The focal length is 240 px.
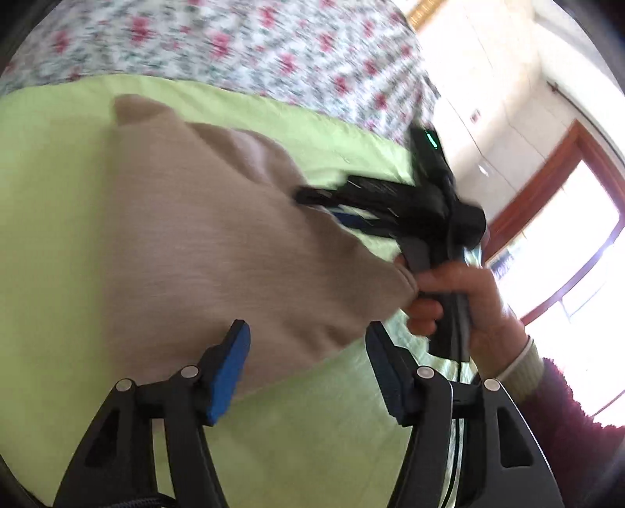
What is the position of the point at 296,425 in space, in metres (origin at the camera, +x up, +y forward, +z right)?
(-0.128, 0.156, -0.009)

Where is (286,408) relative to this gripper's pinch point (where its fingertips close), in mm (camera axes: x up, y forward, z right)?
(-81, 33, -18)

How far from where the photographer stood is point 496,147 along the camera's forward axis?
1292 millimetres

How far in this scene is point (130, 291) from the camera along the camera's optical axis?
0.365 feet

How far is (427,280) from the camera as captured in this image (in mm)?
158

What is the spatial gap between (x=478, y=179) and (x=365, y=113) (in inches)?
61.31

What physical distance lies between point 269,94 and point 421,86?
532 millimetres

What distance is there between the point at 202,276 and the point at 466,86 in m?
1.43

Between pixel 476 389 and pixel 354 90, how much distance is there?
628 mm

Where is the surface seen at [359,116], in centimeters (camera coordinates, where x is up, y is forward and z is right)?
(38.5, 54.4, 13.6)

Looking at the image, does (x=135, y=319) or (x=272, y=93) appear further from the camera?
(x=272, y=93)

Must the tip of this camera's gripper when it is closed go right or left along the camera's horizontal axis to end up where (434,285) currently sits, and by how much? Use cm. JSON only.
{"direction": "right", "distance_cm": 9.0}

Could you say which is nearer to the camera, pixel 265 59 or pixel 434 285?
pixel 434 285

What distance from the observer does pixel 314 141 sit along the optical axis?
1.360ft

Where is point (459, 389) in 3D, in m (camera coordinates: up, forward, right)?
(-0.045, 0.063, 0.053)

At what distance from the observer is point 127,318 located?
0.10 meters

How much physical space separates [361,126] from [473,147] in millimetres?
1345

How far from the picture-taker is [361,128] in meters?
0.58

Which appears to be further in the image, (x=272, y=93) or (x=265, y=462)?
(x=272, y=93)

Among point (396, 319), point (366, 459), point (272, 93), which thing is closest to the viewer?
point (366, 459)

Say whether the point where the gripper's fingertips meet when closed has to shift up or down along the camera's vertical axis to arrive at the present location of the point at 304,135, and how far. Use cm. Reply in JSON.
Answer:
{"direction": "up", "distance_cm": 26.6}

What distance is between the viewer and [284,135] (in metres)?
0.36

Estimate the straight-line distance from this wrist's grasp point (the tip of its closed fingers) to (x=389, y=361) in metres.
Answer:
0.06

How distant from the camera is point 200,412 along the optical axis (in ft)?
0.19

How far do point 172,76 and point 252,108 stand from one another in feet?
0.53

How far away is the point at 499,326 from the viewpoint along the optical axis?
13.4cm

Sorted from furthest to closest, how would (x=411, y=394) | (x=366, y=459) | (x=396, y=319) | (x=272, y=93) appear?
(x=272, y=93) → (x=396, y=319) → (x=366, y=459) → (x=411, y=394)
